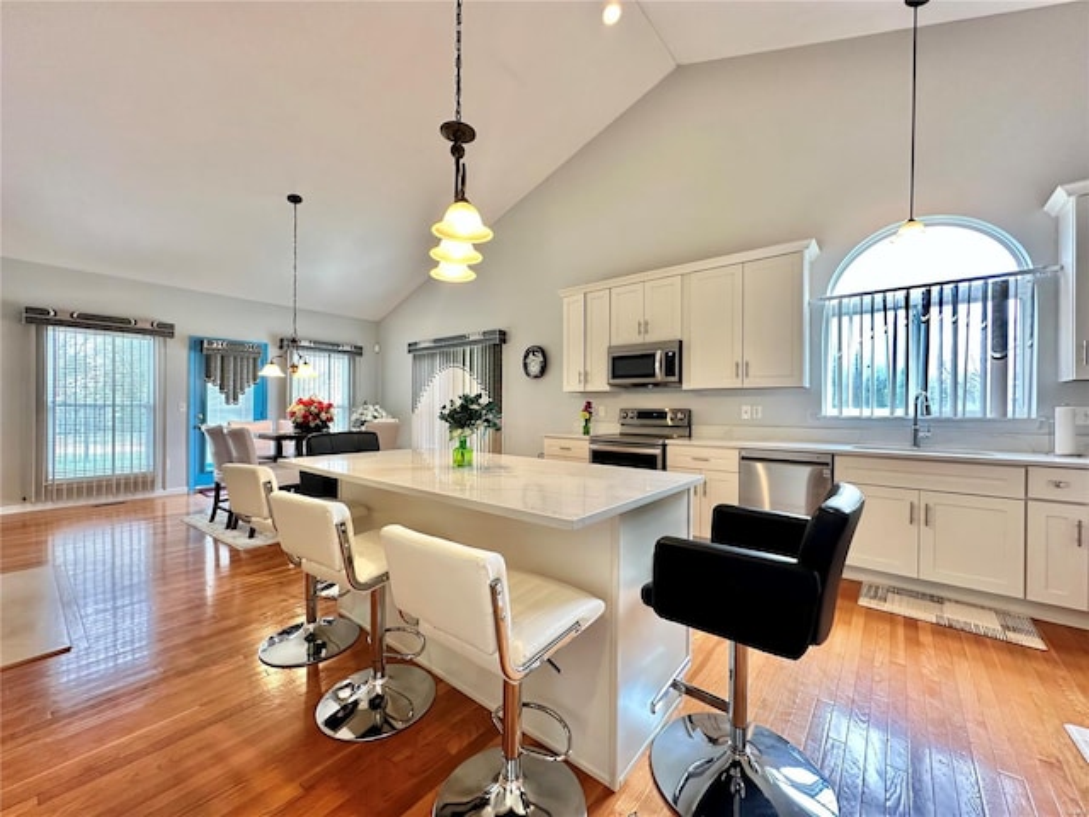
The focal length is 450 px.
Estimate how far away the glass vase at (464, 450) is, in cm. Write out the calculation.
Edges: (463, 434), (462, 468)
Actual size ≈ 17.4 cm
Size in pixels = sqrt((463 - 462)^2 + (468 - 434)^2) = 34 px
Depth = focal length * actual size / size in pixels = 450 * 17.4 / 34 = 230.3 cm
